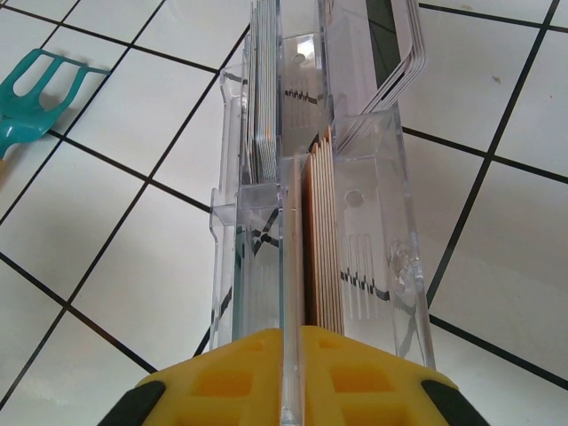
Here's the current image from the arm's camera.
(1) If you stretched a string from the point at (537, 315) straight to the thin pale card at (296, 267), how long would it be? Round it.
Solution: Roughly 13 centimeters
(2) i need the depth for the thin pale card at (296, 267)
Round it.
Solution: Roughly 12 centimeters
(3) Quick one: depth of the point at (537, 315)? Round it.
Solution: Roughly 17 centimeters
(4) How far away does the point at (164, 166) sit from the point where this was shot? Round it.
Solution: Roughly 25 centimeters
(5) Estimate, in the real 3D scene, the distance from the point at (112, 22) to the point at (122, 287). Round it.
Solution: Roughly 25 centimeters
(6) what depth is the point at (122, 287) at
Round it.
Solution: Roughly 23 centimeters
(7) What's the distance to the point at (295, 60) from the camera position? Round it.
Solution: Roughly 26 centimeters
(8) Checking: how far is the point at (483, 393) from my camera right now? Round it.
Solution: Roughly 16 centimeters
